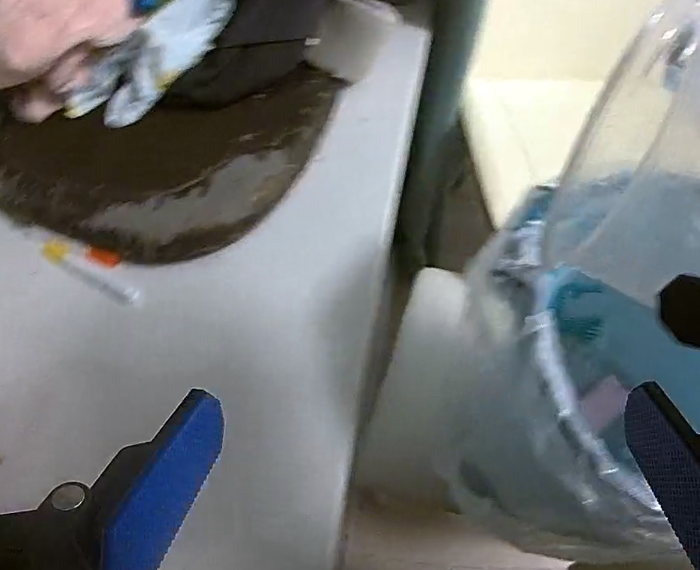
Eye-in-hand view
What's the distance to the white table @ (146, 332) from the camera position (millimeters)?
361
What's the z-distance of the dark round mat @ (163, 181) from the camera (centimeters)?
38.9
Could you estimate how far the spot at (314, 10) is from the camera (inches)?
16.1
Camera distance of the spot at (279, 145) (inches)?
16.0
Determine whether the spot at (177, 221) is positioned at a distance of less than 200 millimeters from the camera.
no
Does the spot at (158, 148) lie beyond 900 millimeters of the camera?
no
